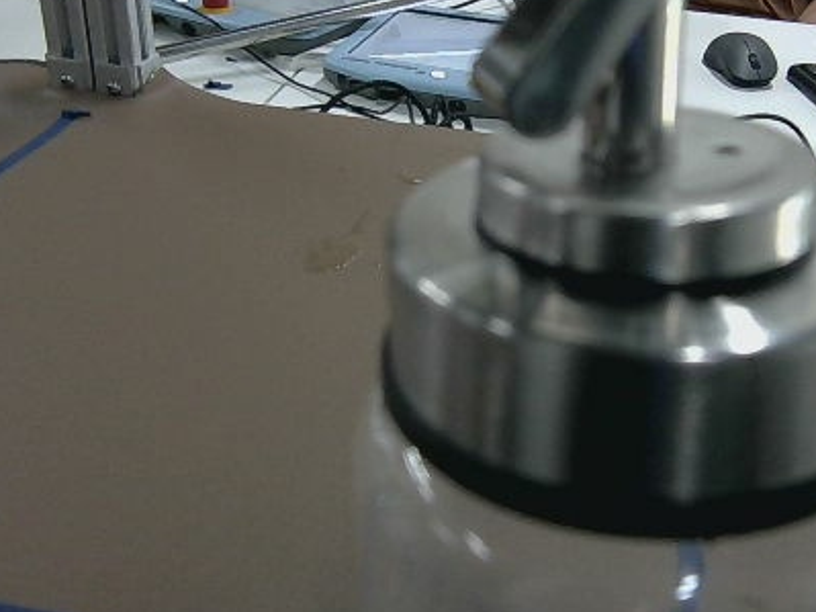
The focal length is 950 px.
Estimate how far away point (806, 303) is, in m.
0.211
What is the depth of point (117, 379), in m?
0.396
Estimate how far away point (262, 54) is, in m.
0.993
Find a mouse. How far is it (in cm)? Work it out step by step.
Pixel: (739, 58)
Endpoints: (704, 61), (776, 61)
Size in pixels = 776 - 704 = 72 px
Real size ~ 7.9 cm
Distance = focal length * real size / size in pixels = 950 * 7.9 / 72 = 104.2 cm
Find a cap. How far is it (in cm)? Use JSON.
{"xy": [649, 303], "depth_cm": 19.4}
